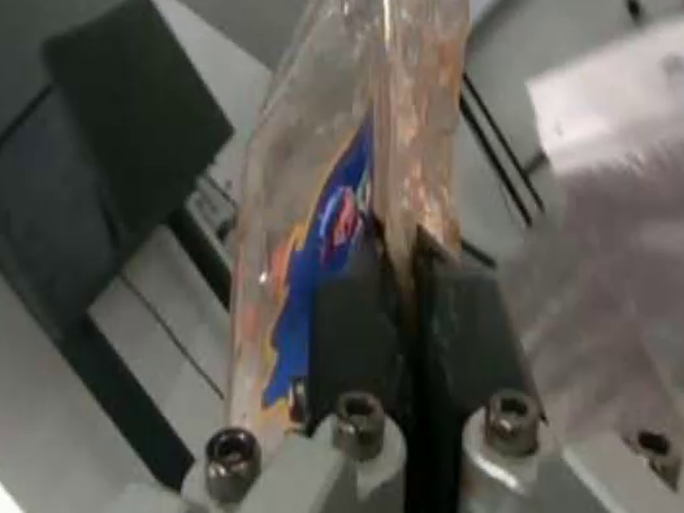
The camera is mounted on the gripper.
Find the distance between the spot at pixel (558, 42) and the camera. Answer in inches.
Around 113.9 inches.
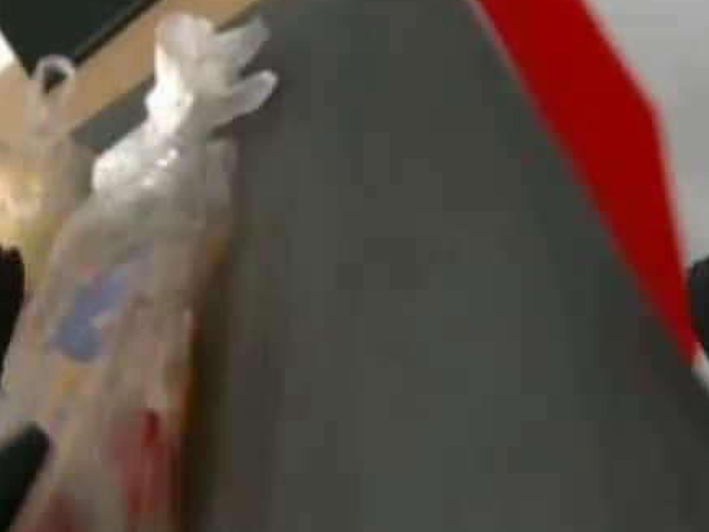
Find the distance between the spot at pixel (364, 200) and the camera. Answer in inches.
Around 13.2 inches.
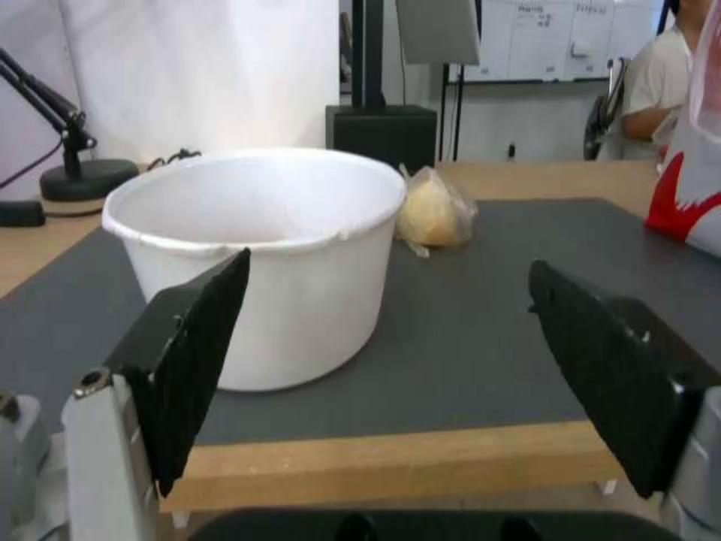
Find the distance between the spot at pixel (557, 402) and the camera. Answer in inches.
Around 9.8 inches.
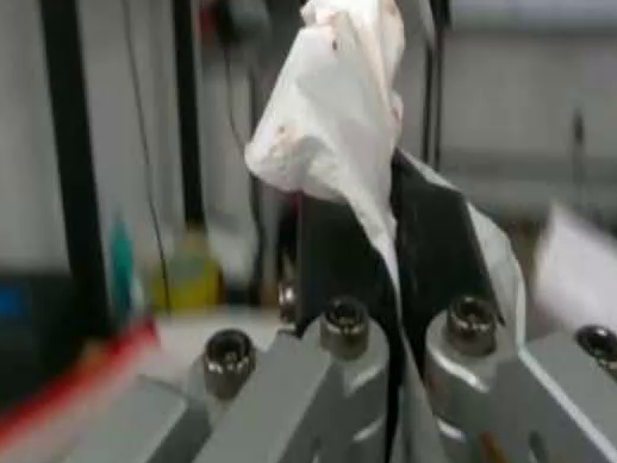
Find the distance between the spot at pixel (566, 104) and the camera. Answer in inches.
Around 114.2 inches.
